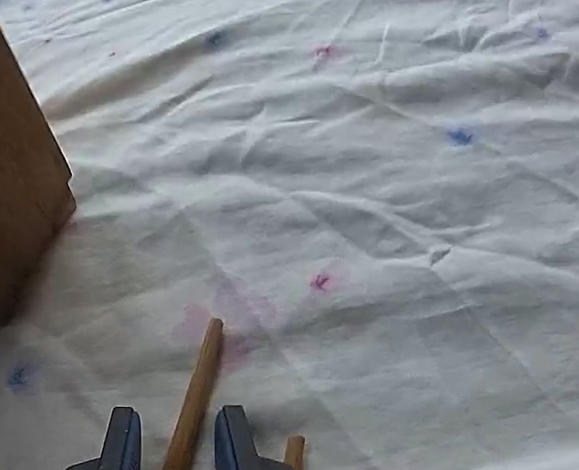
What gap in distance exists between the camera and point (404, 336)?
134mm

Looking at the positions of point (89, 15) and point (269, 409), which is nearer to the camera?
point (269, 409)

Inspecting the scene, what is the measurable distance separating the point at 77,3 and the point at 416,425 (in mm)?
336

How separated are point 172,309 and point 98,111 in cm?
11.9

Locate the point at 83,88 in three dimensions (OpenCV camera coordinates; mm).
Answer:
(-99, -76, 230)

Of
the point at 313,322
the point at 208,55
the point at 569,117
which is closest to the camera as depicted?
the point at 313,322

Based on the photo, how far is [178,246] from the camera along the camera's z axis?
0.528 feet

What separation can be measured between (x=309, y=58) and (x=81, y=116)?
10.9cm

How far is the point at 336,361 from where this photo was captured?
5.19 inches

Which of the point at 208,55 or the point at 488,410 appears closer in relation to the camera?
the point at 488,410

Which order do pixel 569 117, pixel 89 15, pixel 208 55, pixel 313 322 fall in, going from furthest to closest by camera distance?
pixel 89 15 > pixel 208 55 > pixel 569 117 > pixel 313 322

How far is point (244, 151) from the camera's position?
0.610 feet

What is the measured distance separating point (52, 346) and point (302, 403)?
0.079 meters

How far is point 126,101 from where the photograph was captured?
0.718 ft

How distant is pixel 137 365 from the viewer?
0.445 feet

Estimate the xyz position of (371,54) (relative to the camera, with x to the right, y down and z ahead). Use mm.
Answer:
(40, -82, 219)

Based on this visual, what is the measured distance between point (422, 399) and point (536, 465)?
36 mm

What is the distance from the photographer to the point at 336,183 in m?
0.171

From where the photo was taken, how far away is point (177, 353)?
0.450 feet

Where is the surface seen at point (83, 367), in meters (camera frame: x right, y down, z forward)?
(-0.060, 0.039, 0.137)

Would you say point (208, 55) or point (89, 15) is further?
point (89, 15)

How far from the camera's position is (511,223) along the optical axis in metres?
0.154

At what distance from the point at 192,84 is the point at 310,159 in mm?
76
